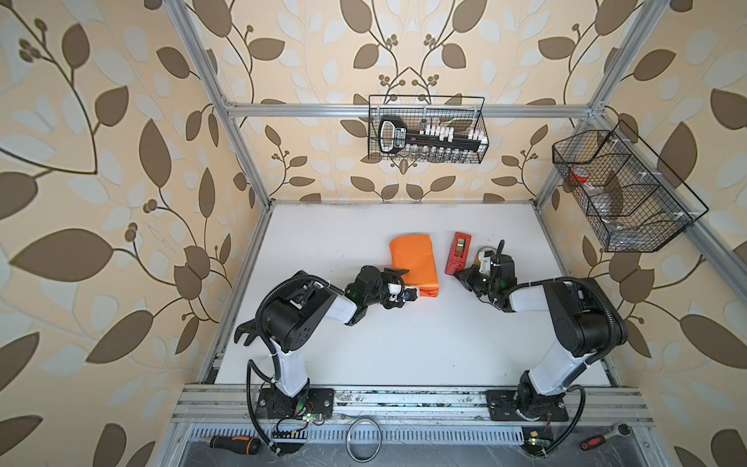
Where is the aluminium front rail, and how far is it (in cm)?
(193, 405), 76.8 cm
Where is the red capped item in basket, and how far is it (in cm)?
(577, 176), 81.6 cm
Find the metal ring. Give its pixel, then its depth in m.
(357, 420), 0.690 m
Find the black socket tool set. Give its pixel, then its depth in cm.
(394, 136), 85.4 cm
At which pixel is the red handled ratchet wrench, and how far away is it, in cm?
(623, 429), 70.8 cm
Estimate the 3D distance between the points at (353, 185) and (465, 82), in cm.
56.5
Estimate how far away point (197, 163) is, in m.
0.83
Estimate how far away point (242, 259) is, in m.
1.10
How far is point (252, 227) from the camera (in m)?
1.20
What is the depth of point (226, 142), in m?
0.99
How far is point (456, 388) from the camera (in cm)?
78.3
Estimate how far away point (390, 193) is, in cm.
123.1
